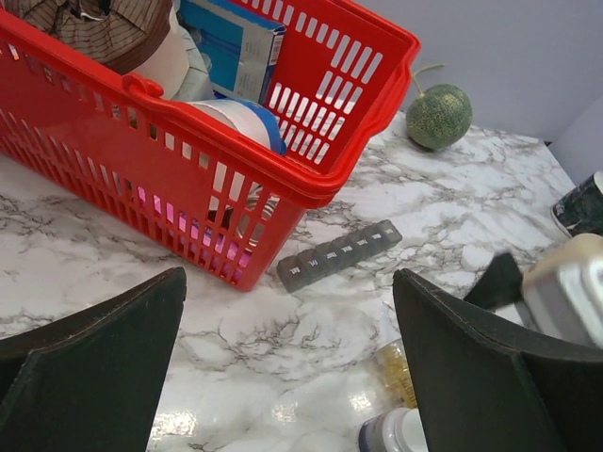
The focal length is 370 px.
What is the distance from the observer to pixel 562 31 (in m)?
0.706

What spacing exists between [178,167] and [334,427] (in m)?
0.304

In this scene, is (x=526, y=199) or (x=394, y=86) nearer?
(x=394, y=86)

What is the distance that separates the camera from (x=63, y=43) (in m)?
0.276

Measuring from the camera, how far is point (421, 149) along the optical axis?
742 mm

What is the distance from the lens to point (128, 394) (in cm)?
10.4

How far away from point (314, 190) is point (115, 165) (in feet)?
0.710

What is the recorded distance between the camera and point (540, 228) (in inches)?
27.66

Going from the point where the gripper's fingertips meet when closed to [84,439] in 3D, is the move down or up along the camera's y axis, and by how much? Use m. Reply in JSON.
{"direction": "down", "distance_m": 0.029}

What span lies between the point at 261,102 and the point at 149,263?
273 mm

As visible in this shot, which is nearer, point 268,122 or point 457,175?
point 268,122

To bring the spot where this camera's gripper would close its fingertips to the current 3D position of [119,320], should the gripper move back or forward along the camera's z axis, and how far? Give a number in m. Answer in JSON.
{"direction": "back", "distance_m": 0.051}

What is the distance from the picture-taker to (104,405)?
0.091 m

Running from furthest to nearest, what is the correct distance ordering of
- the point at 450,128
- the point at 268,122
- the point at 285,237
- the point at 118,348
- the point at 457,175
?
the point at 457,175, the point at 450,128, the point at 268,122, the point at 285,237, the point at 118,348

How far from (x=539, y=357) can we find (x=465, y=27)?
78.2 centimetres

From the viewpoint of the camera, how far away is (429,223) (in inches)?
24.30

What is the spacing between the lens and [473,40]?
2.299 ft

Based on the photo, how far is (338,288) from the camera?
0.489 meters

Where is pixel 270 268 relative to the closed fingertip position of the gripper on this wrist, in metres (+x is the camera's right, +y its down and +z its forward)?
(-0.036, 0.031, 0.327)

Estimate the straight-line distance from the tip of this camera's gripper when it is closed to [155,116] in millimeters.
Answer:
169

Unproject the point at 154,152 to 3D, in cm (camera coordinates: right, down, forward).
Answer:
(-12.3, -6.4, 30.2)

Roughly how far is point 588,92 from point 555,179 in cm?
21.5

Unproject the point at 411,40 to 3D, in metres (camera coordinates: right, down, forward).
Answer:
(0.125, -0.222, 0.428)

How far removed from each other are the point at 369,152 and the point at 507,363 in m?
0.647

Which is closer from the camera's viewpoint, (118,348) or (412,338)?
(118,348)

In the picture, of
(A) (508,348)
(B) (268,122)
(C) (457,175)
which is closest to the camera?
(A) (508,348)

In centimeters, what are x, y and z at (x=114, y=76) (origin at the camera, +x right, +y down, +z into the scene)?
(-13.0, -10.6, 25.1)
